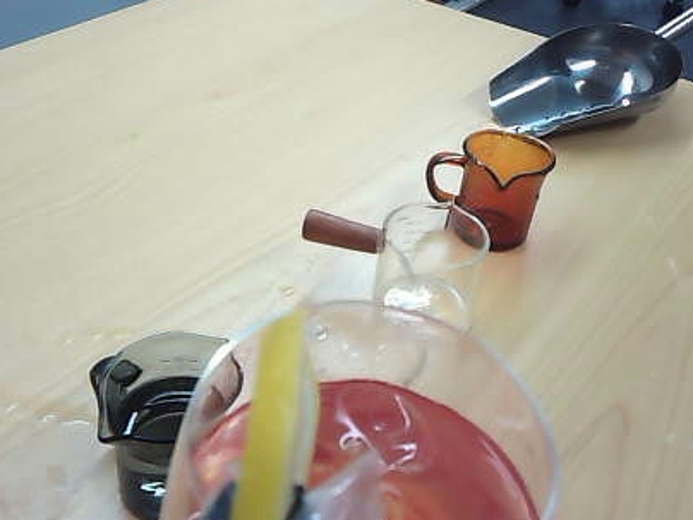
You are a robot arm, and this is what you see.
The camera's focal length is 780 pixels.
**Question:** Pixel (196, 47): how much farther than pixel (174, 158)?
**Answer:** 15.6 centimeters

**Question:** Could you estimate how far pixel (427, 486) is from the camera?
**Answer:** 17.0 centimeters

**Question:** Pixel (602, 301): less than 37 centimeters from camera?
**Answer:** no

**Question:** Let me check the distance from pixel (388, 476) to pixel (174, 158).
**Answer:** 43.6 centimeters

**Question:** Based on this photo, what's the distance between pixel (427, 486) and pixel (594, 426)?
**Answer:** 26.4 centimeters

